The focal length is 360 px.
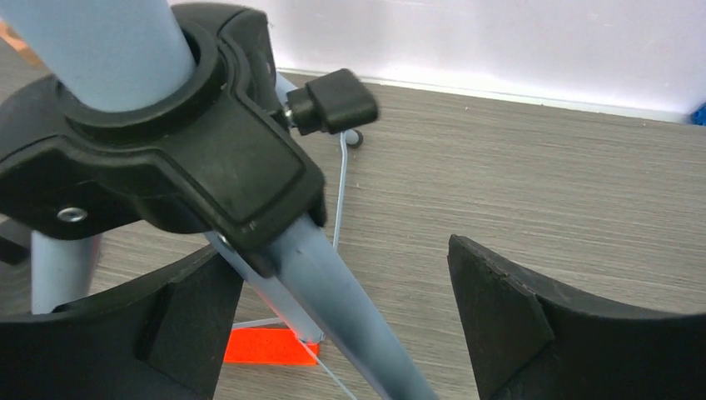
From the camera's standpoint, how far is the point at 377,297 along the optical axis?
309 mm

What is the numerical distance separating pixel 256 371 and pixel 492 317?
0.756 feet

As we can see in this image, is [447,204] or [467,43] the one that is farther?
[467,43]

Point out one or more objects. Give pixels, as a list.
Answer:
- black hub [166,159]

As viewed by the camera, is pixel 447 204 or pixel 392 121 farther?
pixel 392 121

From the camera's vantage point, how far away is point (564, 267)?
0.318 m

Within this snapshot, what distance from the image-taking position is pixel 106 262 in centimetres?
33.1

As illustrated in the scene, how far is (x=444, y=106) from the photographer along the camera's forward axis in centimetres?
41.5

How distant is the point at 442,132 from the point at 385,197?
10.7cm

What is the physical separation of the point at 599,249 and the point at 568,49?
0.694 feet

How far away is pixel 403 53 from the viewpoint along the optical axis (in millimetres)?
419

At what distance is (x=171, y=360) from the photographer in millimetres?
95

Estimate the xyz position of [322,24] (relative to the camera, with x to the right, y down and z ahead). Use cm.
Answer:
(-3.4, -19.9, 40.4)

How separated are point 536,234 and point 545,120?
0.481 ft

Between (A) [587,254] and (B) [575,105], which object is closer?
(A) [587,254]

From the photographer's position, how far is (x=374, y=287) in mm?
313

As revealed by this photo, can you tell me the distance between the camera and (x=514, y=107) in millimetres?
413

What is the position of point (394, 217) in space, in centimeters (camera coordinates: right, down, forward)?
(4.0, 1.6, 34.7)
